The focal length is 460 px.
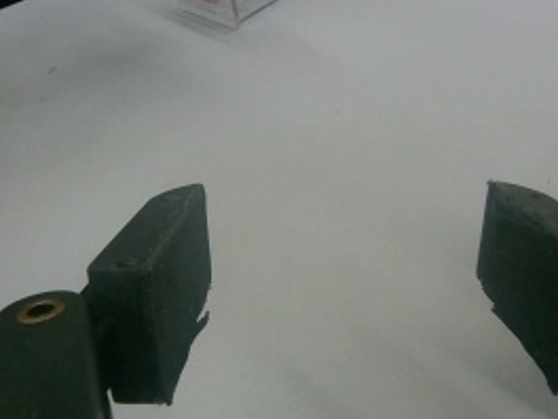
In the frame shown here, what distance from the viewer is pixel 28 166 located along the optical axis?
0.293 meters

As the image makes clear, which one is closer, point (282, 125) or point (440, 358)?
point (440, 358)

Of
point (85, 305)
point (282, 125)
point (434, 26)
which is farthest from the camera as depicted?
point (434, 26)

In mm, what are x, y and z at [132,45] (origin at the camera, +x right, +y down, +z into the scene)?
(-117, -131, 380)

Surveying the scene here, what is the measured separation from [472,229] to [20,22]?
435 millimetres

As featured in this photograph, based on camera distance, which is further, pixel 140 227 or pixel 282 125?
pixel 282 125

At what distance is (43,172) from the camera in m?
0.287

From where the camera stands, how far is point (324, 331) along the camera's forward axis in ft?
0.623

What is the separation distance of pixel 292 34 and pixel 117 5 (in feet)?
0.608

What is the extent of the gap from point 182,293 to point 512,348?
0.474 ft

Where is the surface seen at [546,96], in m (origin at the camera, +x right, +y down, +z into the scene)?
(0.163, -0.069, 0.269)

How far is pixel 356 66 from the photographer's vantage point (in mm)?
318

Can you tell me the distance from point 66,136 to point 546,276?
0.302 metres

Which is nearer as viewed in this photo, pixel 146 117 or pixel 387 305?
pixel 387 305

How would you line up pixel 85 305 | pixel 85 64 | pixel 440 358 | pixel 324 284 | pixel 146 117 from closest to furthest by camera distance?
pixel 85 305, pixel 440 358, pixel 324 284, pixel 146 117, pixel 85 64

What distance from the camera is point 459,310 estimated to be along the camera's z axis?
187mm

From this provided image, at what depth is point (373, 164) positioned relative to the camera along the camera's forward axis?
0.826ft

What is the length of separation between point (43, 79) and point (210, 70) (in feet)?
0.427

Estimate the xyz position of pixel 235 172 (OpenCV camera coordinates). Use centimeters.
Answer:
(-2.4, -2.1, 26.3)

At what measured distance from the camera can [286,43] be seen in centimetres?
35.0

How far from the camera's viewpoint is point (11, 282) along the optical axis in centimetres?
23.2

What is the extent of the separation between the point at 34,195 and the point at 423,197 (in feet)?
0.715

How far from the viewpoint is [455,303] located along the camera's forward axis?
189mm
